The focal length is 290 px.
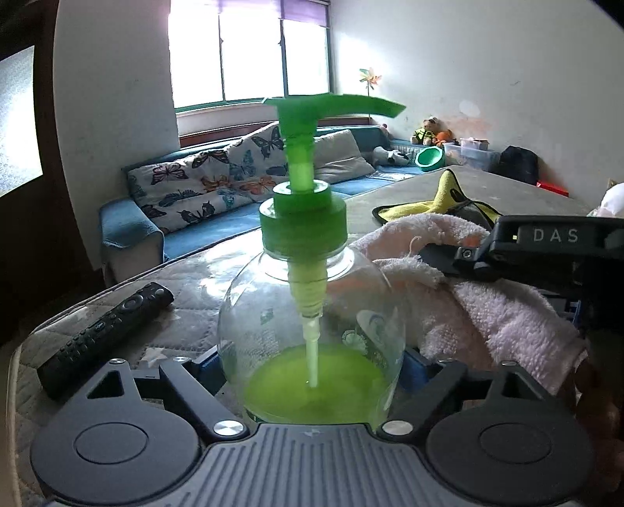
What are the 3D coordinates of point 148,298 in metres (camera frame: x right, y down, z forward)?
(-0.154, 0.021, 0.240)

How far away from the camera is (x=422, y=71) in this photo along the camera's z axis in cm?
195.1

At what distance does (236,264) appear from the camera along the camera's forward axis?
1.058ft

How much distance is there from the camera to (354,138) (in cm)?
218.8

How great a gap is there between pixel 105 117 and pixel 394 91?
2371 mm

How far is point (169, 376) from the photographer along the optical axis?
8.4cm

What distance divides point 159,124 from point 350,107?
1.757 m

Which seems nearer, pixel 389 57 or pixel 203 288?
pixel 203 288

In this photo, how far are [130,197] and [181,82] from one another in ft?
4.447

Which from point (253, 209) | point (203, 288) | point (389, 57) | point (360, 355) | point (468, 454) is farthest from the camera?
point (389, 57)

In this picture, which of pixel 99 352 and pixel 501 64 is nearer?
pixel 99 352

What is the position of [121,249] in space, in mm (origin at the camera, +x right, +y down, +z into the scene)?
(-621, -84, 787)

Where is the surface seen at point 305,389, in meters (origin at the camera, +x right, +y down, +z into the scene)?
(-0.003, 0.038, 0.091)

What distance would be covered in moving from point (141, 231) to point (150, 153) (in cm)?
82.9

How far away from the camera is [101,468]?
0.122ft

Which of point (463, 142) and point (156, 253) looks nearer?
point (156, 253)

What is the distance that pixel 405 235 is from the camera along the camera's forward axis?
0.567ft

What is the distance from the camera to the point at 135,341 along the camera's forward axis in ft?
0.704

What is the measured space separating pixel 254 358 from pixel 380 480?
0.197 ft

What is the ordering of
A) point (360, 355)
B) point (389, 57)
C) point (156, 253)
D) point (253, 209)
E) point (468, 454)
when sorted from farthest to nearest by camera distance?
point (389, 57) > point (253, 209) > point (156, 253) > point (360, 355) > point (468, 454)

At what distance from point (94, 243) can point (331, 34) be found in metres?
3.068

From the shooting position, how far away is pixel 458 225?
0.514ft

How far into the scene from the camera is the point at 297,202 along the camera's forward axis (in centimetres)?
8.0
